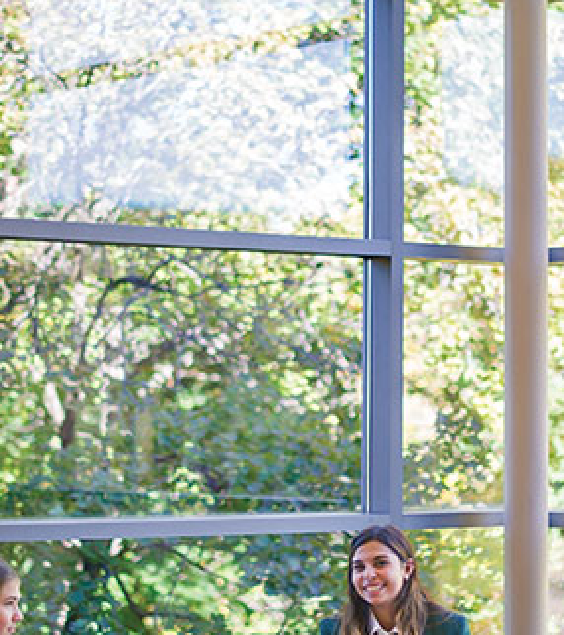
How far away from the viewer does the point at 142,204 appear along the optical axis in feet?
19.1

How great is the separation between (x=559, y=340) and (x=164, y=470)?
1.44 m

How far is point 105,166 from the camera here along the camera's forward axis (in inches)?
227

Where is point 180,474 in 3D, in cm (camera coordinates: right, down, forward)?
(-32, 49, 583)

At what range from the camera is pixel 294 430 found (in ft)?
19.9

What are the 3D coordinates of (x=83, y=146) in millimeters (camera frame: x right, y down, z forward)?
(-601, -517, 5729)

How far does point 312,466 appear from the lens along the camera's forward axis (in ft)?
20.0

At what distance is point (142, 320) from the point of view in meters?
5.80

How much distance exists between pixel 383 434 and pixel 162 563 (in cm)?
88

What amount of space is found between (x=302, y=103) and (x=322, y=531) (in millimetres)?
1396

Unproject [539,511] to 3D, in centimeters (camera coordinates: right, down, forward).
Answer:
(84, 63, 605)

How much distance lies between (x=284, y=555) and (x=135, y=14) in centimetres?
177

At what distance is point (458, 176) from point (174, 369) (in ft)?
4.06

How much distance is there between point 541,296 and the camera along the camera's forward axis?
6112mm

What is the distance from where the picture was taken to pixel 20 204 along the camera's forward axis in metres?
5.62

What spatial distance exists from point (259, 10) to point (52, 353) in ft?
4.36

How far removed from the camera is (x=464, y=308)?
6.35 meters

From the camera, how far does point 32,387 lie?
5.61 m
